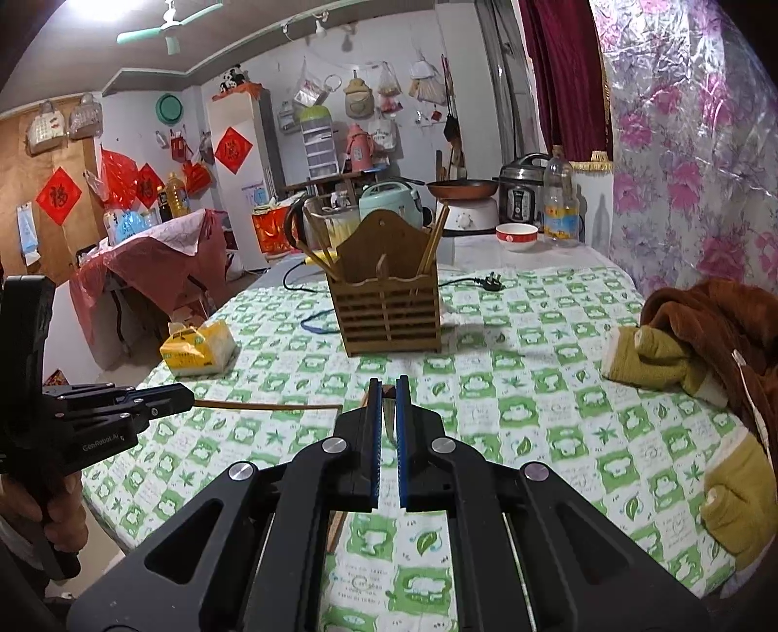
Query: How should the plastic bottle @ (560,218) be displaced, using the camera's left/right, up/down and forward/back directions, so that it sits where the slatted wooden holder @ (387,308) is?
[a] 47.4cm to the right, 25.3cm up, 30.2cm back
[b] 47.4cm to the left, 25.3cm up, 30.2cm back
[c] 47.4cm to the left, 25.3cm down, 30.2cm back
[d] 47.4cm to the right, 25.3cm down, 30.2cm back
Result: [c] 47.4cm to the left, 25.3cm down, 30.2cm back
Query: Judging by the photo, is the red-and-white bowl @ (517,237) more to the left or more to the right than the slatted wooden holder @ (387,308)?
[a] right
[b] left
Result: [a] right
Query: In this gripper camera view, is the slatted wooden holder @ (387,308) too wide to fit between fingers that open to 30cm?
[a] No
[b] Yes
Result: [a] No
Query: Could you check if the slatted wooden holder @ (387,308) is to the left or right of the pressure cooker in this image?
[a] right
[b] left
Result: [b] left
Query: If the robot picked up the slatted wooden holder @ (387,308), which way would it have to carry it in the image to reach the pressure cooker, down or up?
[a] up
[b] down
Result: [a] up
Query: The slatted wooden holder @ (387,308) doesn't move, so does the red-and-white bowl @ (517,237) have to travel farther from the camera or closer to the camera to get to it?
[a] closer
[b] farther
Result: [a] closer
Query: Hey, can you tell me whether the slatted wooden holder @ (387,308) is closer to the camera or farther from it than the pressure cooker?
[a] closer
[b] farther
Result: [a] closer
